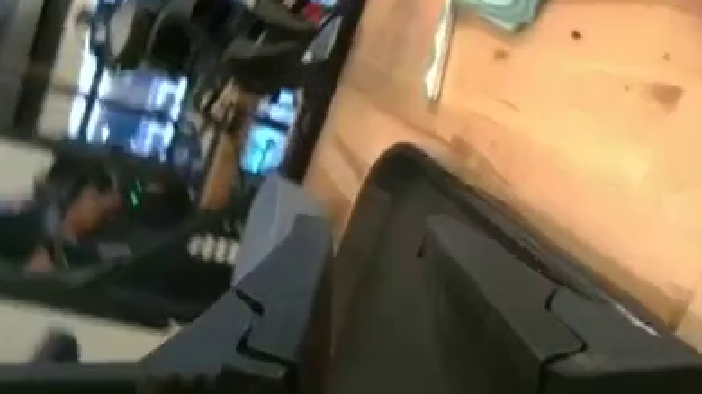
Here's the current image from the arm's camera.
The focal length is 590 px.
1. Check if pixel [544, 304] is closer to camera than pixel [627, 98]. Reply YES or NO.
YES.
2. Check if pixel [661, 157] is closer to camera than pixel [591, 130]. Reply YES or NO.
YES.
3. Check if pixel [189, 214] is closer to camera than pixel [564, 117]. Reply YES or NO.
NO.
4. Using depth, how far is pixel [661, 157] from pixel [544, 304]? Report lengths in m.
0.200 metres.
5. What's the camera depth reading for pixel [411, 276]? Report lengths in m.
0.416 metres.
